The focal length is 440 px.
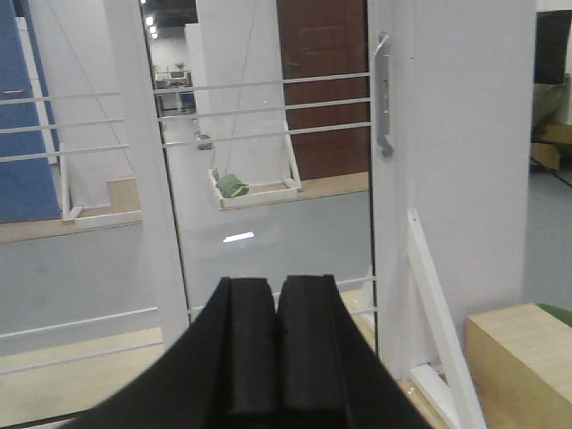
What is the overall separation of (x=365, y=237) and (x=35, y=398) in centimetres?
103.2

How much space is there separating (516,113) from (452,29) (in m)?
0.321

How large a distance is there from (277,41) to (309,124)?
23.1cm

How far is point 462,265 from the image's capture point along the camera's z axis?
138.2 cm

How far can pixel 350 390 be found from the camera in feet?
0.241

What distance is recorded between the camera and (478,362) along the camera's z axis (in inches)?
54.64

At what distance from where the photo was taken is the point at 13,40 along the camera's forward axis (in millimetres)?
1039

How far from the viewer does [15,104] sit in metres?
1.058

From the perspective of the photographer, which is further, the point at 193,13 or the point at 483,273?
the point at 483,273

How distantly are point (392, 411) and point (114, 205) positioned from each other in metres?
1.179

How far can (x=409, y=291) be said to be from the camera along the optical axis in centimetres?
136.7

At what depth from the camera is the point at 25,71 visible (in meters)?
1.054

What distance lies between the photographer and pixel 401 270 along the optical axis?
1.345 metres

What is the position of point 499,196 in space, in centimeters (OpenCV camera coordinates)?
(67.1, 0.4, 136.4)

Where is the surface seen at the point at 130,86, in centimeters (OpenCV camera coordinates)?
(-35.9, -26.4, 108.5)

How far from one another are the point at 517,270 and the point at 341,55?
0.878 m

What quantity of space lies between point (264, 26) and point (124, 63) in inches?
14.13

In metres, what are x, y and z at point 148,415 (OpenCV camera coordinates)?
(-0.019, 0.032, 0.065)

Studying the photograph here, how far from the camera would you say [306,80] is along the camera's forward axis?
3.886ft
